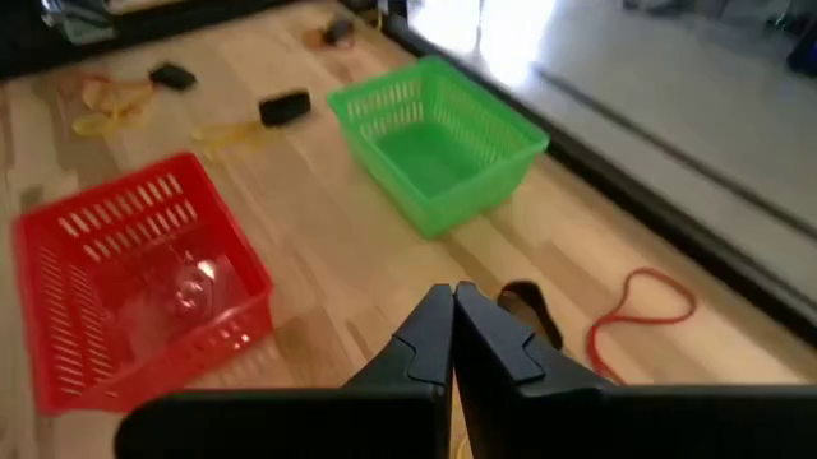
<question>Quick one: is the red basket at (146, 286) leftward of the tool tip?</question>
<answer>Yes</answer>
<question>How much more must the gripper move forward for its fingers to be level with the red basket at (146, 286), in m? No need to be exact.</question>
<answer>~0.16m</answer>
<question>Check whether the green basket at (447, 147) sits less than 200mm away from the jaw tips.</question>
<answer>No</answer>
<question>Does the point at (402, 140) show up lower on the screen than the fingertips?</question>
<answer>No</answer>
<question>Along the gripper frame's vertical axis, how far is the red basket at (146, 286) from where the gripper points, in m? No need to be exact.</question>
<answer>Down 0.08m</answer>
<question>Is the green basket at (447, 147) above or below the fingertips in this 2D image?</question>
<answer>Above</answer>
